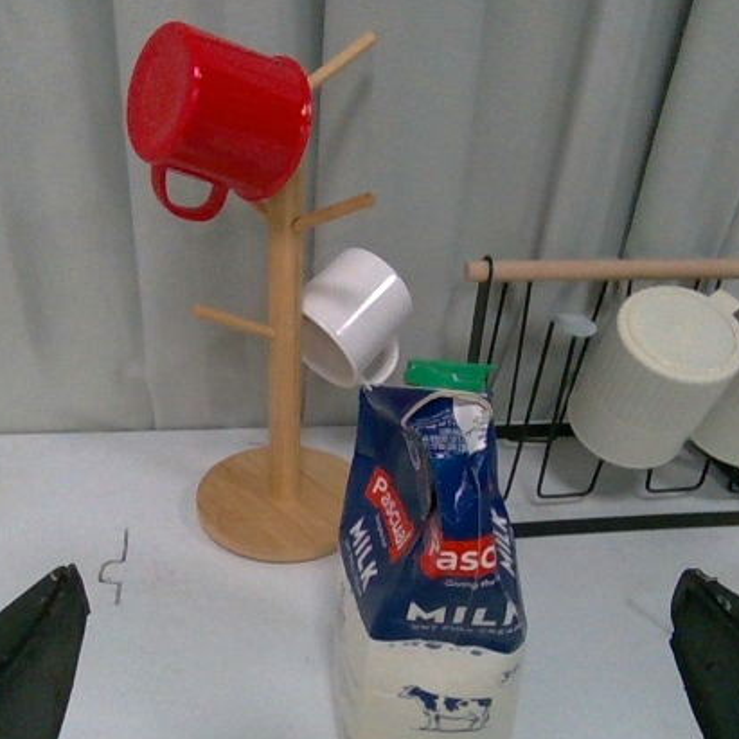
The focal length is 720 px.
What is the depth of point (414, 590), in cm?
26.1
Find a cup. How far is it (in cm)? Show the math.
Pixel: (218, 110)
Edge pixels: (129, 103), (301, 159)
Span in pixels = √((301 - 129)² + (159 - 103)²) = 181 px
True span ≈ 9.0 cm
Depth = focal length · true span / span in pixels = 720 · 9.0 / 181 = 35.8 cm
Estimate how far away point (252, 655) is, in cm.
41.0
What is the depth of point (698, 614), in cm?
9.4
